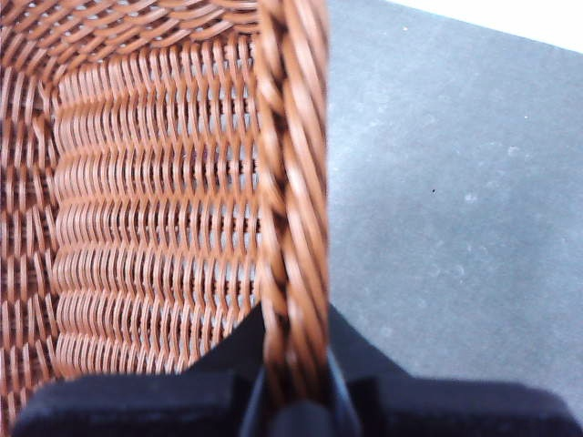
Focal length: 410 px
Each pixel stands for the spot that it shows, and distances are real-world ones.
[INFO] line length pixel (284,45) to pixel (512,295): 40.2 centimeters
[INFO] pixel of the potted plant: potted plant not visible
[INFO] brown wicker basket pixel: (156,219)
[INFO] 3D dist pixel (168,275) to pixel (465,188): 38.1 centimeters
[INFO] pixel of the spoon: not in the image
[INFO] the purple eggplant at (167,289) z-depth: not in this picture
